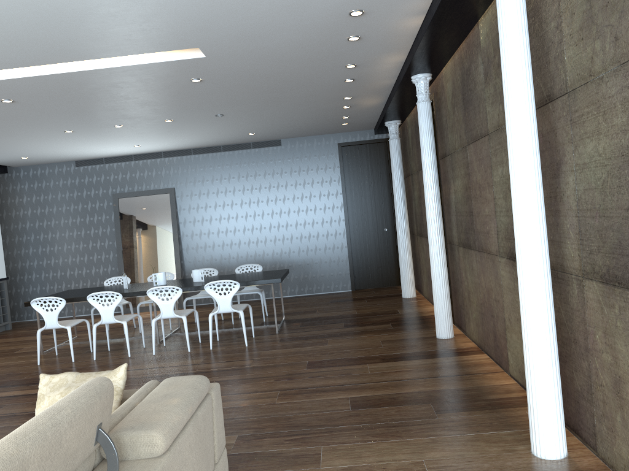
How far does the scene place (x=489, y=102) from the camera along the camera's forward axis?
14.3 ft

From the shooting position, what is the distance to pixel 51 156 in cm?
960

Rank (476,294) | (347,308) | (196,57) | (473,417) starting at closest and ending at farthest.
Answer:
(473,417) → (196,57) → (476,294) → (347,308)

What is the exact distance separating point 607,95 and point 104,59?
163 inches

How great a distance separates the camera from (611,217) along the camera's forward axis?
260cm

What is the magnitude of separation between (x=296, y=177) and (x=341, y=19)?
6.09m

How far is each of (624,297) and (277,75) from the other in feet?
13.7

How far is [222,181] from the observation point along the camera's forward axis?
10358 mm

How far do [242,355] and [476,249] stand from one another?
2.81m

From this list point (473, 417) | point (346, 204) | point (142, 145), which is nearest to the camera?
point (473, 417)

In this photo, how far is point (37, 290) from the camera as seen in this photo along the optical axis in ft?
34.7

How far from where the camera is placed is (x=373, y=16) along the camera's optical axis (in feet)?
14.1

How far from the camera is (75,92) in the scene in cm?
565

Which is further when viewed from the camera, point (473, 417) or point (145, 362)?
point (145, 362)

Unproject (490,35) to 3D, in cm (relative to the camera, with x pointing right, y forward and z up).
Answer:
(134, 415, 153)

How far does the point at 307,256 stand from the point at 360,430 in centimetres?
673

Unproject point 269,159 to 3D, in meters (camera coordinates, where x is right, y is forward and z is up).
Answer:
(-0.84, 10.31, 1.44)

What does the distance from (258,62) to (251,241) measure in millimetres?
5500

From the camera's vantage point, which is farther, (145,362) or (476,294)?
(145,362)

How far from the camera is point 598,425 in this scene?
9.69 feet

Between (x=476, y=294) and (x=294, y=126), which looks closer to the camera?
(x=476, y=294)

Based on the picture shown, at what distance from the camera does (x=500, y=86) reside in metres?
4.02

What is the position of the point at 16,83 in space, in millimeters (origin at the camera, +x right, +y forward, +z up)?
(-2804, 5122, 1430)
